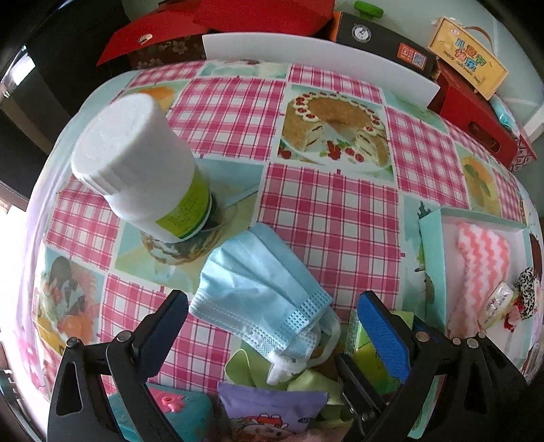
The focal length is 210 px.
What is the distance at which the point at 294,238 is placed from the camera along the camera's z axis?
155 millimetres

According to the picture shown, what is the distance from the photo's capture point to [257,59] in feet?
0.82

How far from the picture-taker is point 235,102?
0.19 metres

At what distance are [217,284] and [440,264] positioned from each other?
0.17 m

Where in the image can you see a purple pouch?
[272,415]

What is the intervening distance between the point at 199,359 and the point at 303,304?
0.09 meters

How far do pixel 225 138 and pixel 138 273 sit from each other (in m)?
0.14

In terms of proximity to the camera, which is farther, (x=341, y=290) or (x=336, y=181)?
(x=336, y=181)

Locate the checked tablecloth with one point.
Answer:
[323,211]

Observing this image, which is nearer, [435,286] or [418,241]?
[435,286]

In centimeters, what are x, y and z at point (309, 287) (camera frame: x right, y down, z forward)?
(2.4, 3.2, 12.2)

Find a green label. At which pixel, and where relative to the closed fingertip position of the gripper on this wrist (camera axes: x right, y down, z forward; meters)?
[187,209], offset (-0.049, -0.049, -0.015)

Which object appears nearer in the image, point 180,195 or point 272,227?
point 180,195

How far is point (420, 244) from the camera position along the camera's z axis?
0.15m

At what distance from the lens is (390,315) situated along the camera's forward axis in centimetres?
8.0

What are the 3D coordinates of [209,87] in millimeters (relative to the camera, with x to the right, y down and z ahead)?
(-74, -175, 196)

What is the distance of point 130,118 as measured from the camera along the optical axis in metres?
0.06

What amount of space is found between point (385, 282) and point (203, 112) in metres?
0.24

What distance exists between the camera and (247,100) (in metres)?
0.19

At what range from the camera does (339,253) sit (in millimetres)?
151

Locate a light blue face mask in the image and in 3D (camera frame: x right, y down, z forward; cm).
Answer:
(258, 296), at (-0.7, 3.7, 11.9)
